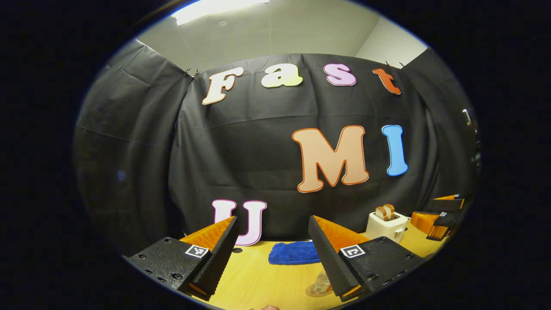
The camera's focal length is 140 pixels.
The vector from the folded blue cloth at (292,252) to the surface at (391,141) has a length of 73.8 cm.
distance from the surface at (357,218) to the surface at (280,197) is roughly 42.9 cm
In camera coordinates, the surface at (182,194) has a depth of 61.6 cm.
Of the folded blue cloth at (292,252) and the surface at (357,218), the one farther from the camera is the surface at (357,218).
